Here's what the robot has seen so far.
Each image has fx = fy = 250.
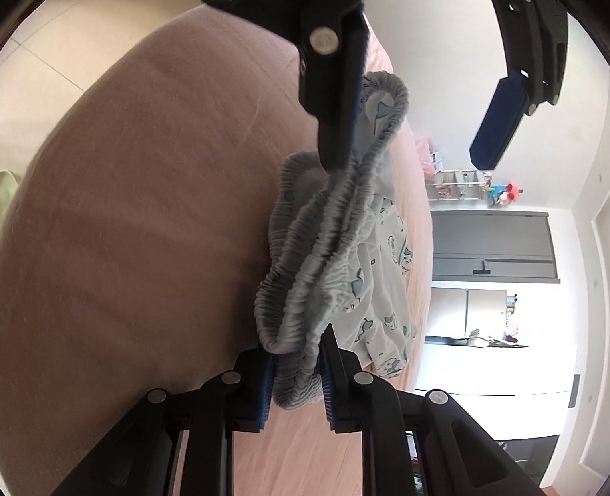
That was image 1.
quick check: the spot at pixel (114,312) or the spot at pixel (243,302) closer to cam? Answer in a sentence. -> For the spot at pixel (114,312) versus the spot at pixel (243,302), closer to the camera is the spot at pixel (114,312).
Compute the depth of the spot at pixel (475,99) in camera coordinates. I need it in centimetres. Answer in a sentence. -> The camera is separated from the spot at pixel (475,99) by 137 cm.
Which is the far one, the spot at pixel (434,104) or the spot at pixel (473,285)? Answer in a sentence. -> In this photo, of the spot at pixel (434,104) and the spot at pixel (473,285), the more distant one is the spot at pixel (473,285).
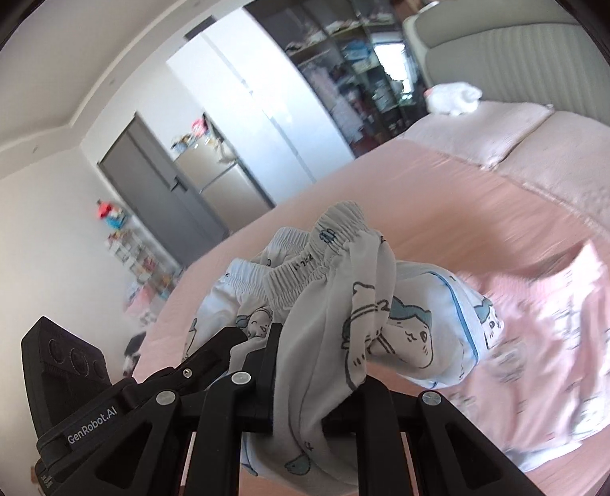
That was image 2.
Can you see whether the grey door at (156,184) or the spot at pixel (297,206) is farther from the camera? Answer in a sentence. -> Ranking the grey door at (156,184) and the spot at pixel (297,206) by depth, the farther comes out as the grey door at (156,184).
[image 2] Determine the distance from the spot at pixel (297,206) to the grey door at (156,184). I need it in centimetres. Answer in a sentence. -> In the real scene, the spot at pixel (297,206) and the grey door at (156,184) are separated by 207 cm, point to point.
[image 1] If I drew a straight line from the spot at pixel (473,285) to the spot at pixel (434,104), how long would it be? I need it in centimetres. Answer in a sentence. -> From the spot at pixel (473,285) to the spot at pixel (434,104) it is 158 cm.
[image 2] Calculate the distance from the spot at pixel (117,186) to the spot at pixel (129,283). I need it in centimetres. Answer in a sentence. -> In the real scene, the spot at pixel (117,186) and the spot at pixel (129,283) are separated by 120 cm, point to point.
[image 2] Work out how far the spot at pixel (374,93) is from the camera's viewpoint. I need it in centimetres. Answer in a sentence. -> The estimated depth of the spot at pixel (374,93) from the camera is 160 cm.
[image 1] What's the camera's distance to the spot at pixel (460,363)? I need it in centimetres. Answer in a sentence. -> The spot at pixel (460,363) appears at a camera distance of 157 cm.
